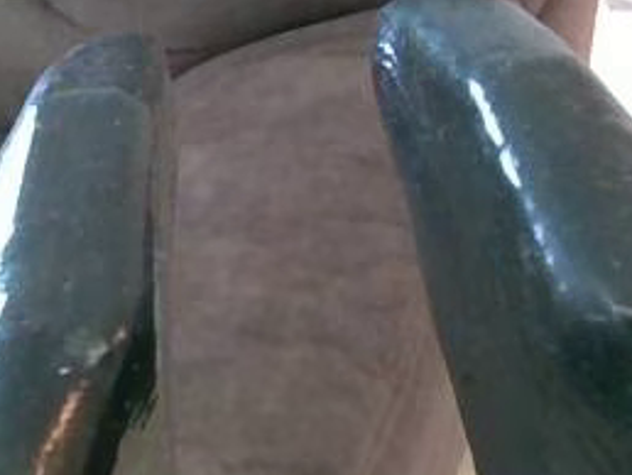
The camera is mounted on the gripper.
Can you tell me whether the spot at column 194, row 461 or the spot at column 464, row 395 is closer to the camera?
the spot at column 464, row 395
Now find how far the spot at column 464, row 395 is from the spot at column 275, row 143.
roughly 0.506 m
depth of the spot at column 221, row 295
roughly 0.489 m
